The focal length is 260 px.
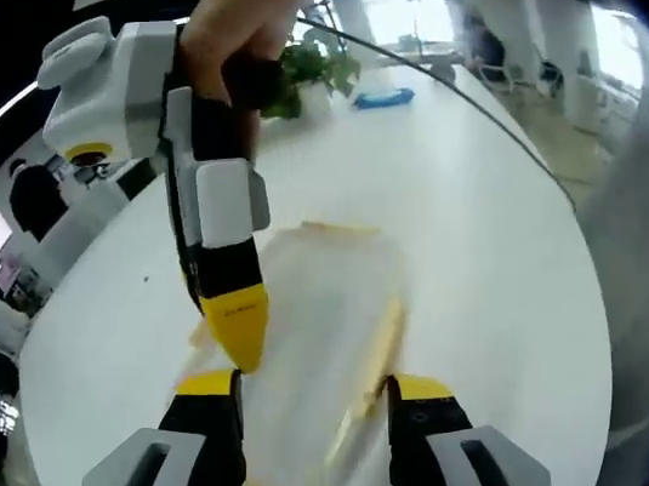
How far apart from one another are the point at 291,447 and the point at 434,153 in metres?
0.43

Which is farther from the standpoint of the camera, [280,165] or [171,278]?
[280,165]

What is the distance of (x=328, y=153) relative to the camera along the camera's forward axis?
1.563 feet

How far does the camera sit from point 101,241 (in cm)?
61.0

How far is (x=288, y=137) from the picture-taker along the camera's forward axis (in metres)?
0.63

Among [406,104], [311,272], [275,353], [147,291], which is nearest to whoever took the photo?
[275,353]

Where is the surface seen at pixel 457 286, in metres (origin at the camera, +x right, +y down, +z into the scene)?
(0.116, 0.036, 0.200)

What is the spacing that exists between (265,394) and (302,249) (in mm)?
163

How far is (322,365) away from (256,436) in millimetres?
79

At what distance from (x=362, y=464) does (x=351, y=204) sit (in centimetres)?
28.5

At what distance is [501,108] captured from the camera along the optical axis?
492 millimetres

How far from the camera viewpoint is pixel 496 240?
8.69 inches

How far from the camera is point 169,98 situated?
74 mm

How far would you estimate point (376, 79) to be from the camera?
1040 millimetres

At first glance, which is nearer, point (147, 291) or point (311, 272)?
point (311, 272)

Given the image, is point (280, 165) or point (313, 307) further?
point (280, 165)

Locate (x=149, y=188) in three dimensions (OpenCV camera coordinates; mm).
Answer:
(-658, -218, 804)

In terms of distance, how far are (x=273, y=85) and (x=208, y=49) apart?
0.05 m

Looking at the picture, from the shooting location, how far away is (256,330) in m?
0.11

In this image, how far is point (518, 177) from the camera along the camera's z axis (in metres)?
0.28

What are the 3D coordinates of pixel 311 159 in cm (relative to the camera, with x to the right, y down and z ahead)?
(-2.4, -15.9, 47.4)

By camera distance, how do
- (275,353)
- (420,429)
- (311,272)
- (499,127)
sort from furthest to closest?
(499,127) → (311,272) → (275,353) → (420,429)

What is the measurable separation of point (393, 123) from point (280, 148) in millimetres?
267
